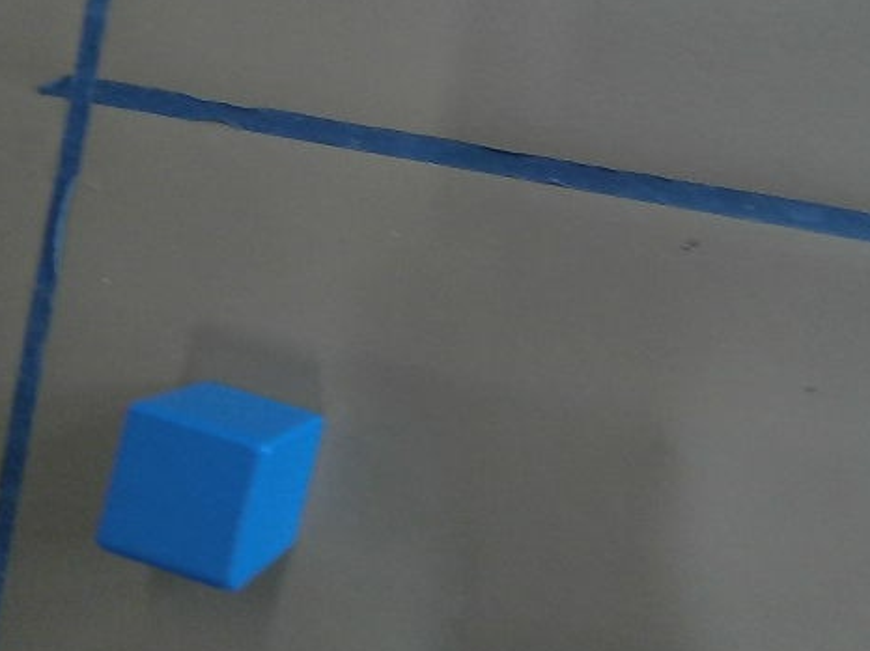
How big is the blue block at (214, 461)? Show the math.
Physical size ≈ 6.6 cm
Edge pixels: (186, 575), (233, 388)
Size in pixels = √((233 - 186)² + (575 - 388)²) = 193 px
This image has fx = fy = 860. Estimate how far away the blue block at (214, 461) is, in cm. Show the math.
Depth = focal length · physical size / size in pixels = 860 · 6.6 / 193 = 29.4 cm
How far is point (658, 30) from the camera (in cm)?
30.8
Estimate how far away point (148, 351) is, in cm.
32.4
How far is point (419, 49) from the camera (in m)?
0.32
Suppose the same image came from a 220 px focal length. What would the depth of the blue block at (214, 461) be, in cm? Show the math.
Depth = focal length · physical size / size in pixels = 220 · 6.6 / 193 = 7.5 cm
